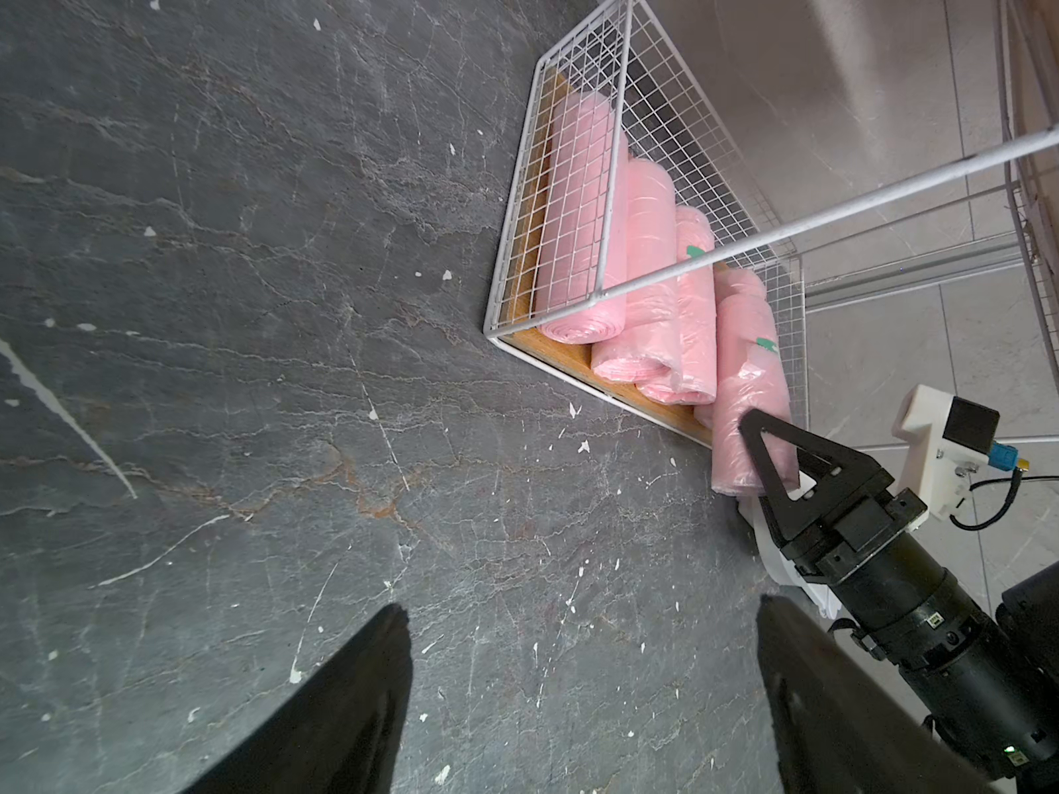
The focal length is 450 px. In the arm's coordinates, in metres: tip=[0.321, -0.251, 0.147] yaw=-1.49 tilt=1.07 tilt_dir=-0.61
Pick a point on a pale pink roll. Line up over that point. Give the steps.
Pale pink roll: at (582, 125)
Where the gripper would land: (338, 577)
Error right in the picture: about 0.080 m
Error up in the picture: about 0.228 m
Picture right, in the arm's axes = (cos(yaw), sin(yaw)) = (cos(-1.49), sin(-1.49)) = (0.081, -0.997)
Picture up, in the arm's axes = (-sin(yaw), cos(yaw)) = (0.997, 0.081)
Move = error right * picture right + error up * picture up = 0.080 * (0.081, -0.997) + 0.228 * (0.997, 0.081) = (0.234, -0.061) m
Target = tip + move = (0.321, -0.251) + (0.234, -0.061) = (0.555, -0.312) m
Distance to move = sqrt(0.234^2 + (-0.061)^2) = 0.242 m
Already lined up (within 0.02 m)? 0.242 >= 0.02, so no
